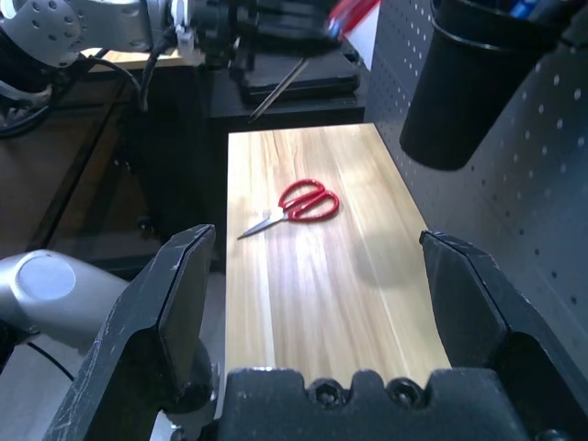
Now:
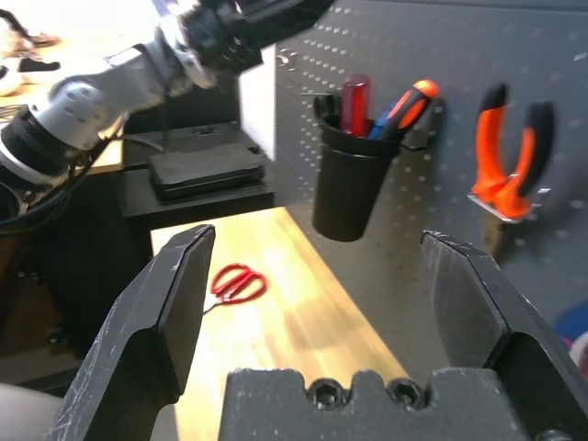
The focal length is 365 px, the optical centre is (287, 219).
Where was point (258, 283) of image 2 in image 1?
[330, 204]
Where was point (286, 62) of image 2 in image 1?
out of view
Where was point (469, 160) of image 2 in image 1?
out of view
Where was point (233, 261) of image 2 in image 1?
[307, 176]
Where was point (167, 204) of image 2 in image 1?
[249, 108]
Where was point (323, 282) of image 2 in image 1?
[404, 215]
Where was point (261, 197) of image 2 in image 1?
[350, 110]
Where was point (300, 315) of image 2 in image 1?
[371, 247]
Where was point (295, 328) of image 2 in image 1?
[363, 260]
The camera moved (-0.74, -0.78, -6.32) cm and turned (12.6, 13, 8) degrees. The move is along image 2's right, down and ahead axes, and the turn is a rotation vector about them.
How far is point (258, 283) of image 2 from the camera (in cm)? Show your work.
In image 1: (330, 204)
Lens distortion: small
Without the rotation = (330, 204) rotated by (-12.6, -13, -8) degrees = (250, 285)
Shift in x = 250 - 258 = -8 px, too small to triangulate
Estimated depth: about 62.3 cm
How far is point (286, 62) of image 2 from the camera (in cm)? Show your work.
In image 1: out of view, so can't triangulate
Estimated depth: about 67.4 cm
